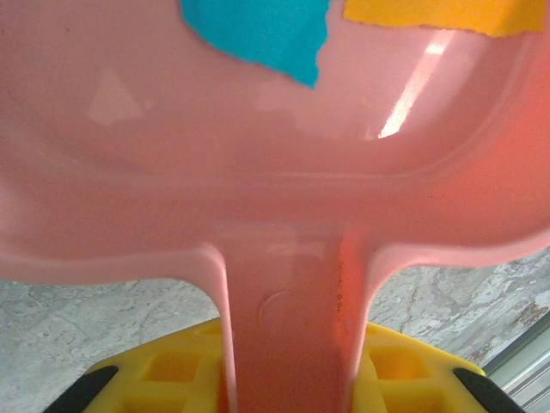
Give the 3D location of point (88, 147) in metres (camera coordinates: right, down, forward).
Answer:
(-0.044, -0.014, 0.077)

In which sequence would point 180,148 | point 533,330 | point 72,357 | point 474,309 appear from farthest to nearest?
point 533,330, point 474,309, point 72,357, point 180,148

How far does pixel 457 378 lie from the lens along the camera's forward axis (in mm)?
60

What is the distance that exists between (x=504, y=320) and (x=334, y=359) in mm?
149

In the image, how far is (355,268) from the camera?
0.194 ft

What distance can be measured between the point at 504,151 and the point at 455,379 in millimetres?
53

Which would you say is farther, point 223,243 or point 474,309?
point 474,309

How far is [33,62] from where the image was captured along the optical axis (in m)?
0.069

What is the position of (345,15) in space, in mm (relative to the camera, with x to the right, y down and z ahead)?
(15, -43, 76)

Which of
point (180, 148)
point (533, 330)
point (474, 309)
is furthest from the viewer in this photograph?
point (533, 330)

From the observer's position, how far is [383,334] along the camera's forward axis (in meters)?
0.075

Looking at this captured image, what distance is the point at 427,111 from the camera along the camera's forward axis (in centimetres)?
8.6

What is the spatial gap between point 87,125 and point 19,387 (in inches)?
4.34

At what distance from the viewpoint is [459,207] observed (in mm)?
73

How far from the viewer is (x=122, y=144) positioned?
0.258 feet

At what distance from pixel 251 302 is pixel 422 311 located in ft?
0.381

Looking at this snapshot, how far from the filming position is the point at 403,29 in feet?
0.259

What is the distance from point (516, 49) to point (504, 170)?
0.030 m

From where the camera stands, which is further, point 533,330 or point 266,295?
point 533,330

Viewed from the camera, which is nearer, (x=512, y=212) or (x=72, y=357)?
(x=512, y=212)

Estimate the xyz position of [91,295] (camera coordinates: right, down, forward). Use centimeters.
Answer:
(-6.1, 2.9, 10.8)

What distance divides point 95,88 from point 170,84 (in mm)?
16

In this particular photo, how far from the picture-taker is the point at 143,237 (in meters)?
0.059
